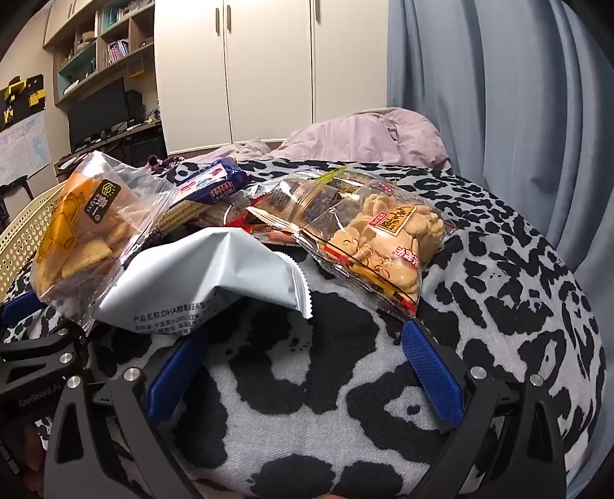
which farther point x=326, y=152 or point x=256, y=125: point x=256, y=125
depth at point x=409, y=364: 99 millimeters
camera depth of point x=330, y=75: 975 millimeters
